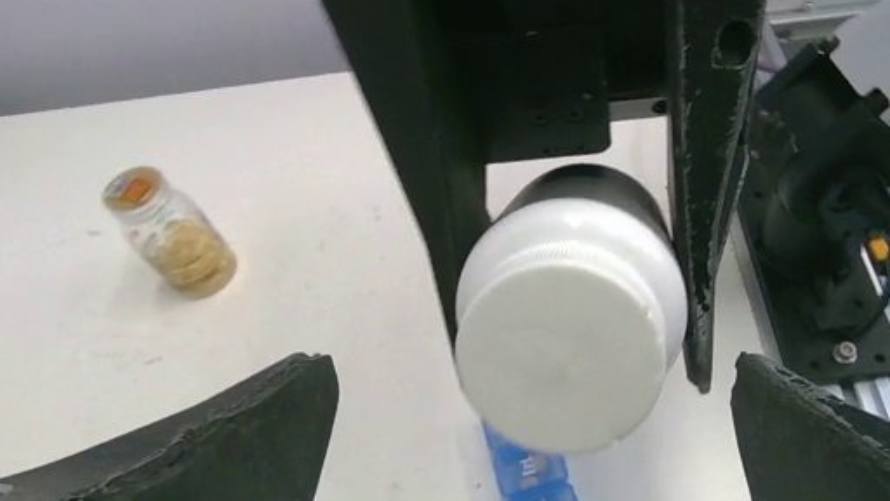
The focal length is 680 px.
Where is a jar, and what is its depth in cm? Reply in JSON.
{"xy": [167, 228], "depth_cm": 45.2}
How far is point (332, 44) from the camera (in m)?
0.65
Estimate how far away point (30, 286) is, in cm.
52.5
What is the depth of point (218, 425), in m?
0.10
